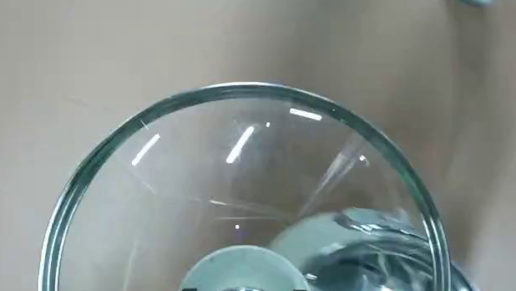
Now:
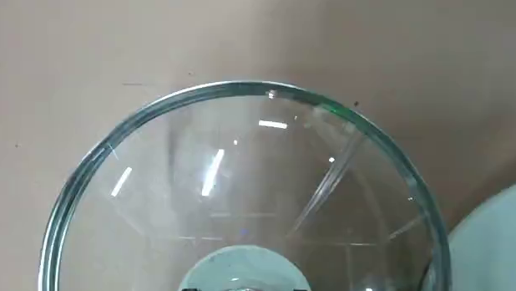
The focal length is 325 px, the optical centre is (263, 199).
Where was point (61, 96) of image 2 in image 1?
[32, 100]
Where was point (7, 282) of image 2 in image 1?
out of view
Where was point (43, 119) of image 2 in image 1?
[12, 112]
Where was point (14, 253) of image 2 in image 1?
out of view
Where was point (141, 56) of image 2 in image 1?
[97, 88]
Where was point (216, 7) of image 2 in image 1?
[154, 72]
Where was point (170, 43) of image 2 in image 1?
[119, 85]
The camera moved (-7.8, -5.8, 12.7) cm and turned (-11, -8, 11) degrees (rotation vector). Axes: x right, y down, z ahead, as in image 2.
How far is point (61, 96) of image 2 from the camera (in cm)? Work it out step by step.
In image 1: (32, 100)
Lens distortion: small
Without the rotation = (32, 100) rotated by (11, 8, -11) degrees = (63, 82)
Disparity in y = 82 - 96 = -14 px
Pixels from centre = 82 - 199 = -117 px
Depth = (focal length × move down - pixels from centre × move ahead) / disparity = (325 × (-5.8) - (-117) × 12.7) / (-14) = (-1885 - (-1485.9)) / (-14) = -399.1 / (-14) = 28.5 cm
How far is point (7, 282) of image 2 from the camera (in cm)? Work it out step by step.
In image 1: out of view, so can't triangulate
Depth ≈ 33.7 cm
